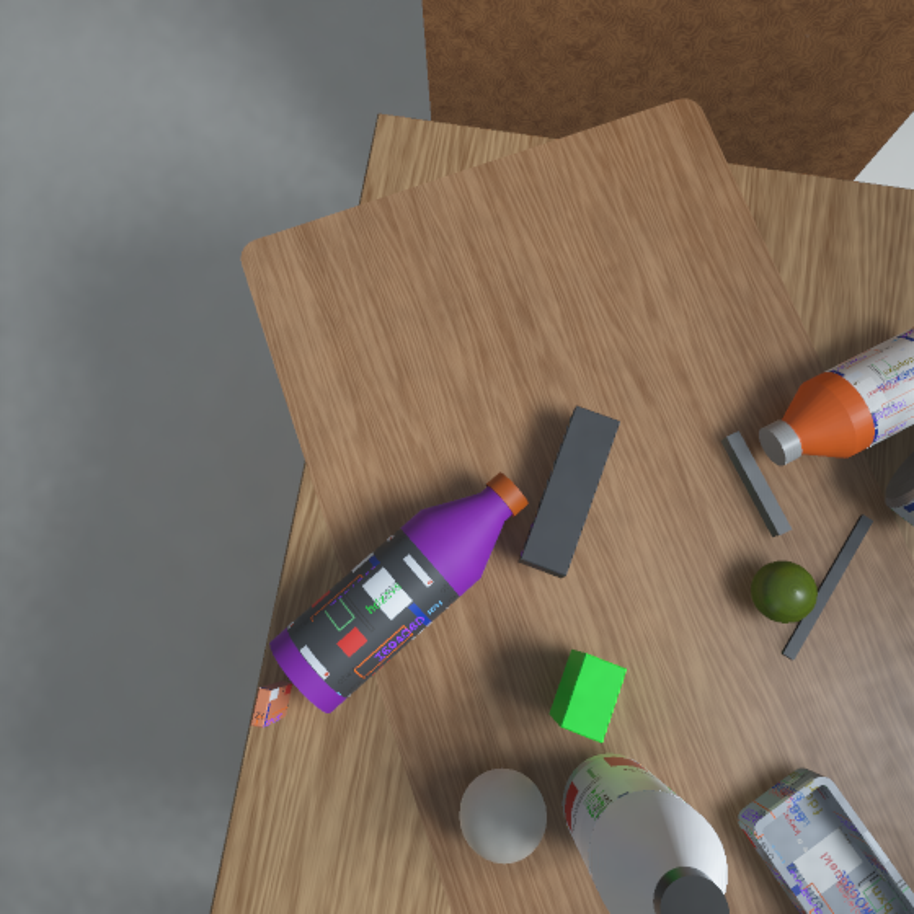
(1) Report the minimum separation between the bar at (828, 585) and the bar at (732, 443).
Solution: 40mm.
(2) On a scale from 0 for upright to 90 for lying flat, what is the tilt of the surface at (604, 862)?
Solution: 26°.
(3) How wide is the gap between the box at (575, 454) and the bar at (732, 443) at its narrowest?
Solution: 80mm.
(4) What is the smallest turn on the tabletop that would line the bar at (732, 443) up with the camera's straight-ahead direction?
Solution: 20°.
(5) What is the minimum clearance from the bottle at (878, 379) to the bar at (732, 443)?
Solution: 9mm.
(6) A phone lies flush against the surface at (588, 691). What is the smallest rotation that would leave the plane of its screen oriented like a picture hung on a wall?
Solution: 90°.
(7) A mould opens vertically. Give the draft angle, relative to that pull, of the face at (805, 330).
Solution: 88°.
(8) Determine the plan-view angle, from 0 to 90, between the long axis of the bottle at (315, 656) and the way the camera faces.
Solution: 53°.
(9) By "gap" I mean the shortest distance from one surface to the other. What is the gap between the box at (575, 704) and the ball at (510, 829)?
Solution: 41mm.
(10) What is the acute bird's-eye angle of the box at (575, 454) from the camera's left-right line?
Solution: 69°.
